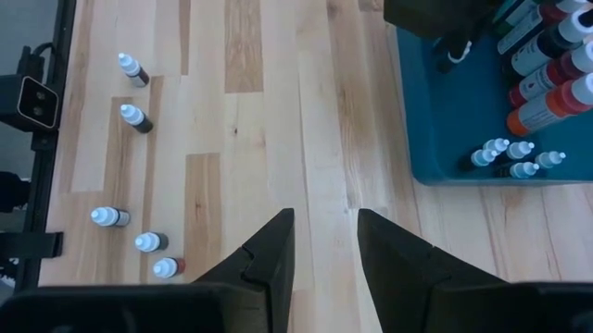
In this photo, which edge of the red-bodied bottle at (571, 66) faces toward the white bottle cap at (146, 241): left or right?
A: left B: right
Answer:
A
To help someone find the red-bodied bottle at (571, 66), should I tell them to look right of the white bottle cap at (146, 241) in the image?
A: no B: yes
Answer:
B
